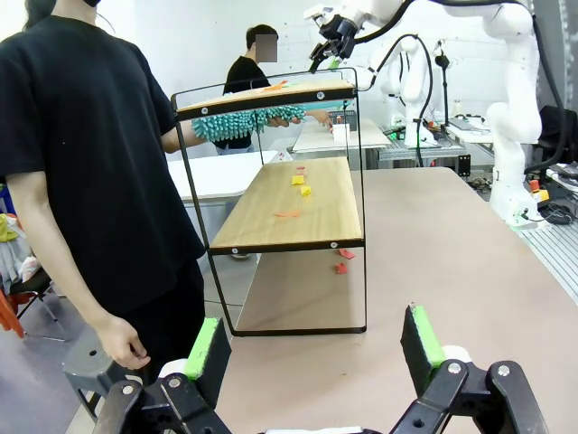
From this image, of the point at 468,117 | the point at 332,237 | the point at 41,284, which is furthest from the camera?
the point at 468,117

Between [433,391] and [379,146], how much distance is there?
1952 millimetres

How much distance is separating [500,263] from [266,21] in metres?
3.347

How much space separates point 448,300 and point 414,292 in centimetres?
6.2

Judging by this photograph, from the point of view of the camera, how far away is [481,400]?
0.083 meters

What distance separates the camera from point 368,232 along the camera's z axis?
2.418 feet

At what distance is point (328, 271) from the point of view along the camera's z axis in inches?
24.43

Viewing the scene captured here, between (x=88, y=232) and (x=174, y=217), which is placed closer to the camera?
(x=88, y=232)

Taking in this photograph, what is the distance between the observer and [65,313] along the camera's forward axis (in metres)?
1.847

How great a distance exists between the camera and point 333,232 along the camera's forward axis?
0.414m

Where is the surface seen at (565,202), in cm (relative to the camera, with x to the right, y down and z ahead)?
(115.9, -13.2, 105.2)

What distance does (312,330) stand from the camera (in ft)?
1.547

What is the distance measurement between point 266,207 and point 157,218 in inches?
10.67

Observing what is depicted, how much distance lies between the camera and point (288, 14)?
2.863 metres

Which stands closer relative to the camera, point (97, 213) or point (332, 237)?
point (332, 237)

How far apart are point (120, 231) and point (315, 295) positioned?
37.2 cm

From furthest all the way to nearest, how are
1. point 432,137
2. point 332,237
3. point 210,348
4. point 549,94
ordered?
point 549,94 > point 432,137 > point 332,237 > point 210,348

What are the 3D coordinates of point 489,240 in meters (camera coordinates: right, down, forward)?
(0.430, 0.016, 0.634)

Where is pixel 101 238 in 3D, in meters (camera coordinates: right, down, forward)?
(-0.342, 0.009, 0.505)

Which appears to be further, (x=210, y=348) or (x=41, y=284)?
(x=41, y=284)

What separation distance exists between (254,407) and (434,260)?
0.431 metres

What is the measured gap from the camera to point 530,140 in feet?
2.569

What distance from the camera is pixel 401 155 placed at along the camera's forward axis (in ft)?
6.390
